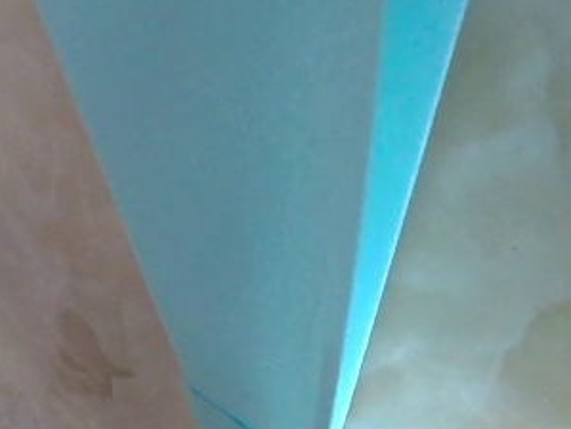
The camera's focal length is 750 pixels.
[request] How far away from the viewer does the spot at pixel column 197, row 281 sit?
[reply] 14.0 centimetres from the camera.
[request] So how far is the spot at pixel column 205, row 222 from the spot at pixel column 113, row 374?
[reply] Close to 9.9 centimetres.
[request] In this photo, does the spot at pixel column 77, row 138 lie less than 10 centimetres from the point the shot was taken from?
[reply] no
